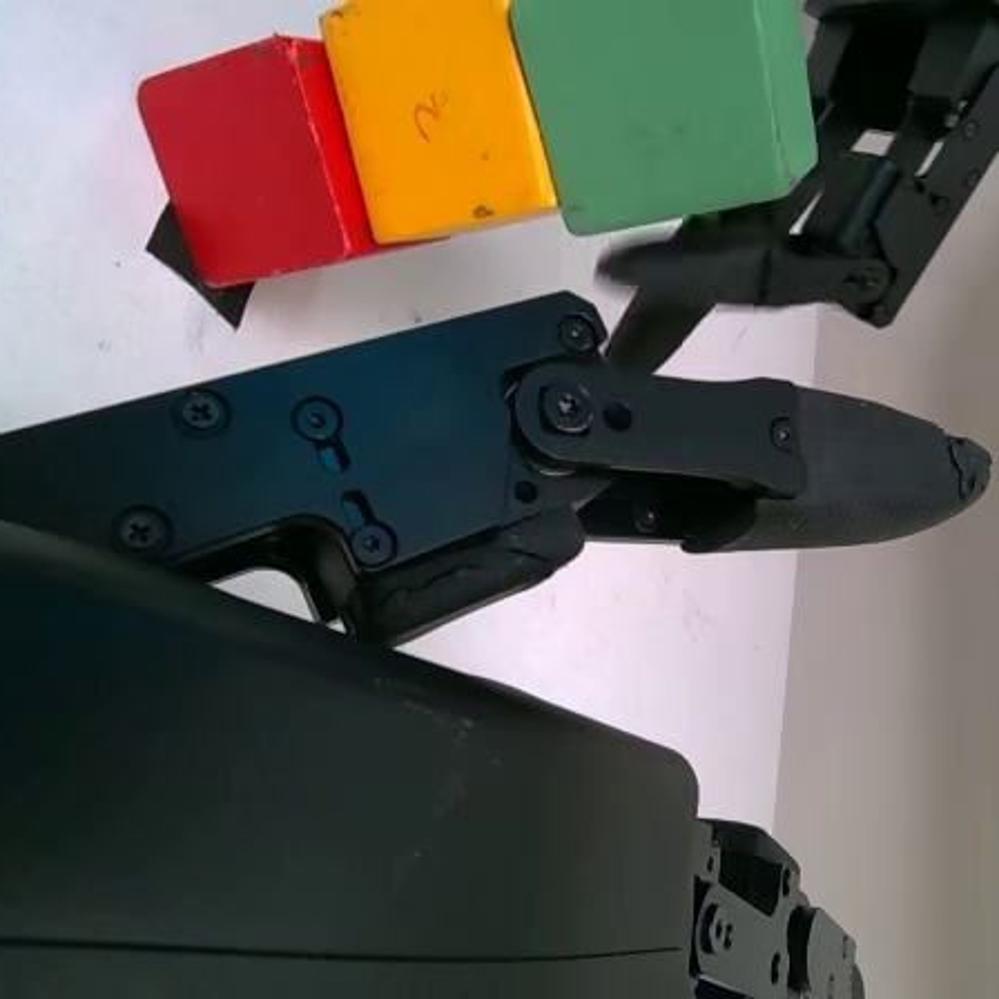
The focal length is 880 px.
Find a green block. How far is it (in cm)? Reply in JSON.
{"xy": [672, 101], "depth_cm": 16.9}
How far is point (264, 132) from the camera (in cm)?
19.2
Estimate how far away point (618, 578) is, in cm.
43.3
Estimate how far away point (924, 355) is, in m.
0.787
